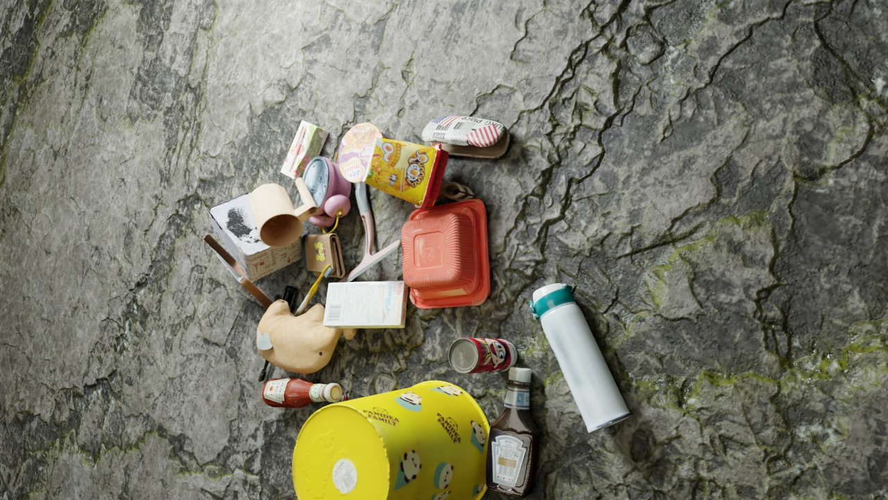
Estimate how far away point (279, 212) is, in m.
1.20
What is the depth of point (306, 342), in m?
1.21
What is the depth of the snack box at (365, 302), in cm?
117.9
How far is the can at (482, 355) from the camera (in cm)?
100.0
